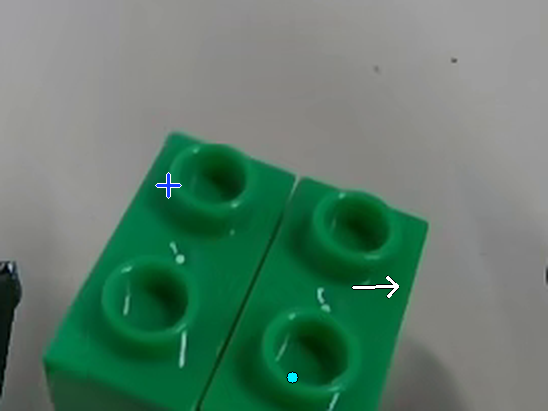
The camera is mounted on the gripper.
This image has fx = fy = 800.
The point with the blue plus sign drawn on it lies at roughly 8.8 cm from the camera.
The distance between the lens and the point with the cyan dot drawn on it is 8.2 cm.
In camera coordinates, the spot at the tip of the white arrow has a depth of 8.9 cm.
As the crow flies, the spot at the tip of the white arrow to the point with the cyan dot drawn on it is 1.6 cm.
